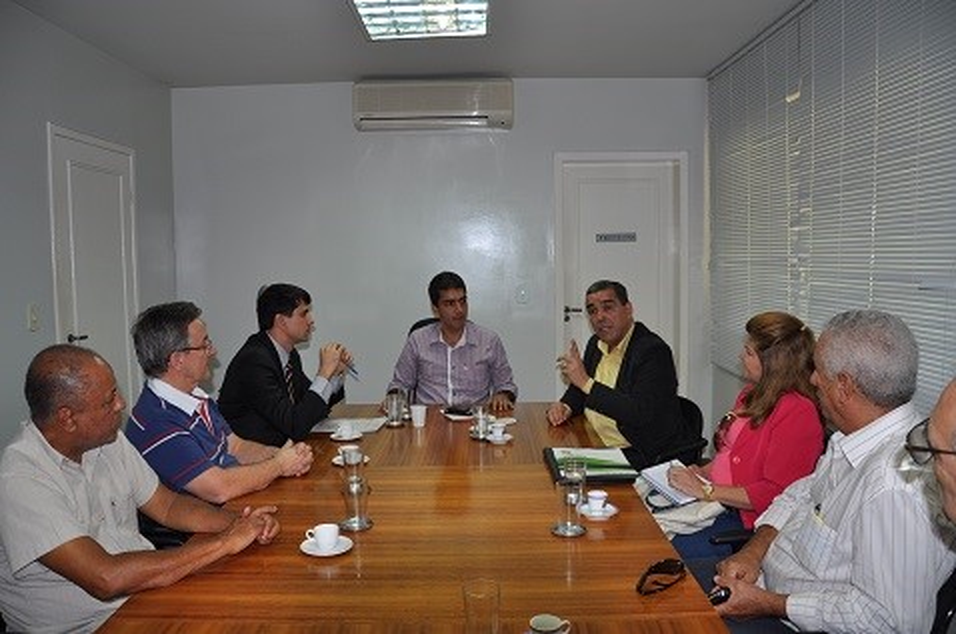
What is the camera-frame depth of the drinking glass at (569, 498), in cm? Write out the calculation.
Edges: (569, 459), (568, 538)
Physical span parallel to the image plane ~ 19.6 cm
Span in the image = sqrt((569 - 568)**2 + (538 - 459)**2) = 79 px
Focal length ~ 780 px
Distance = focal length * physical span / span in the image = 780 * 19.6 / 79 = 193.5 cm
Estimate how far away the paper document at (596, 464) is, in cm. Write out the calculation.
Edges: (546, 466), (633, 467)
Physical span parallel to the image plane ~ 28.1 cm
Span in the image = sqrt((633 - 546)**2 + (467 - 466)**2) = 87 px
Distance = focal length * physical span / span in the image = 780 * 28.1 / 87 = 251.9 cm
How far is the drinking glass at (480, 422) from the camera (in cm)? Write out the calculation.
Edges: (481, 405), (478, 439)
Physical span parallel to the image plane ~ 13.2 cm
Span in the image = sqrt((481 - 478)**2 + (439 - 405)**2) = 34 px
Distance = focal length * physical span / span in the image = 780 * 13.2 / 34 = 302.8 cm
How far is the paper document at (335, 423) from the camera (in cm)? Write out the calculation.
Edges: (315, 426), (384, 424)
Physical span parallel to the image plane ~ 28.4 cm
Span in the image = sqrt((384 - 315)**2 + (426 - 424)**2) = 69 px
Distance = focal length * physical span / span in the image = 780 * 28.4 / 69 = 321.0 cm
